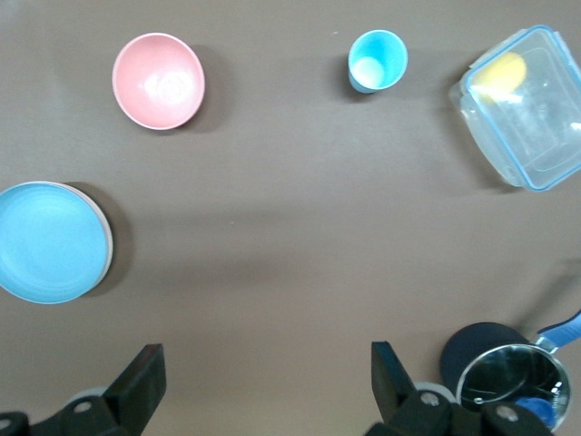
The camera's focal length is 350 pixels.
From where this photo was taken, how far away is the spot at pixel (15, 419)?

9.8 centimetres

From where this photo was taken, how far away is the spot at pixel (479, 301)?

59.6 centimetres

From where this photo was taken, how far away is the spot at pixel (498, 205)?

57.0 centimetres

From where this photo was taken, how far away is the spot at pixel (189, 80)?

54.9 centimetres

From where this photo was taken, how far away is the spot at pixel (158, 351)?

14.3 centimetres

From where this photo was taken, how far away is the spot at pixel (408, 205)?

57.7 centimetres

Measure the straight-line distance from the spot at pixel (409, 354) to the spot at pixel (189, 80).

59.0 centimetres

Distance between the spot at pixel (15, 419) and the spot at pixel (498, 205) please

63.3 centimetres

